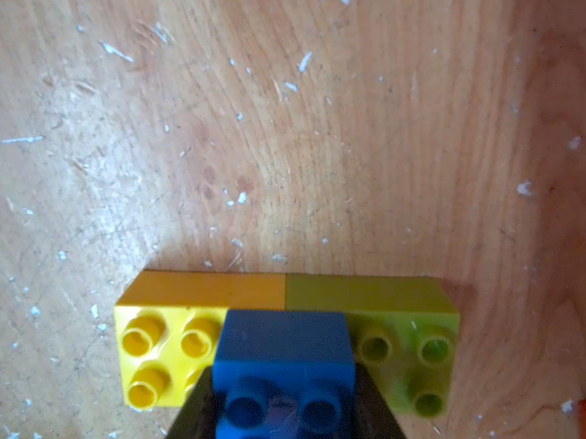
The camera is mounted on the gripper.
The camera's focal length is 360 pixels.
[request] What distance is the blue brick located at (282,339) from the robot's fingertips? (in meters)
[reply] 0.02 m
